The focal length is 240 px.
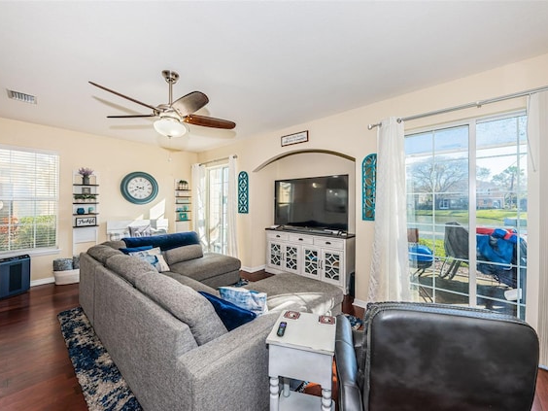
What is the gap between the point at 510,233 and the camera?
6.85 ft

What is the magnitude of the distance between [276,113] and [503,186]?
2.63 meters

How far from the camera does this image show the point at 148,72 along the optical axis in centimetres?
224

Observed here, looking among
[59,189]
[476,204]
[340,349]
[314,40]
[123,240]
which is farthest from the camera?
[59,189]

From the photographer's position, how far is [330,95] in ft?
8.94

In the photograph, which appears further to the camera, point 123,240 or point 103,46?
point 123,240

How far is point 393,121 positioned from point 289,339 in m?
2.51

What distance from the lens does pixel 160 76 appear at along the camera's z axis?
2310mm

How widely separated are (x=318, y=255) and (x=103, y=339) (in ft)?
8.93

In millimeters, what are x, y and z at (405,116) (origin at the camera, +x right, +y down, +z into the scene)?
(1503, -1015, 2639)

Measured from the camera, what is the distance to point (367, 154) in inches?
117

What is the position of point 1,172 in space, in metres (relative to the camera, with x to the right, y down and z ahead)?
(-4.00, -0.49, 3.64)

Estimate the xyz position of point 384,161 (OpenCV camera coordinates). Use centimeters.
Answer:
(126, -50, 264)

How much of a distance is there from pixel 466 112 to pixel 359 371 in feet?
8.29

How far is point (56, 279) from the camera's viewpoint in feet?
12.7

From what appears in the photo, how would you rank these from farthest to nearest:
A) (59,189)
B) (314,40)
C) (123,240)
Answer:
1. (59,189)
2. (123,240)
3. (314,40)

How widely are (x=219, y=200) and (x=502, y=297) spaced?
191 inches

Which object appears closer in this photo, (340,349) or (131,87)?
(340,349)

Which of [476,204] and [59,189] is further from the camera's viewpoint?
[59,189]

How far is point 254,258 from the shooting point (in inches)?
179

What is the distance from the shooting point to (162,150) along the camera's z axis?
5.29 meters

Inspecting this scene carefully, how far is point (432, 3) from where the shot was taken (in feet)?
4.69

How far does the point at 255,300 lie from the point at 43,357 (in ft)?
6.63
